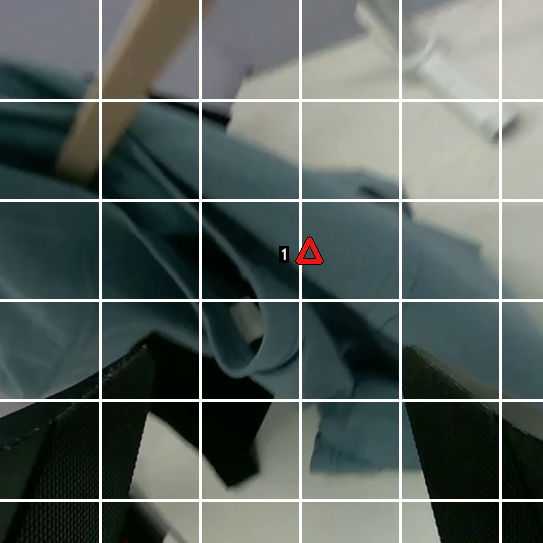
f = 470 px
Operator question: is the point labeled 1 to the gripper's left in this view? no
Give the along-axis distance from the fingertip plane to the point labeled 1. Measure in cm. 8.0
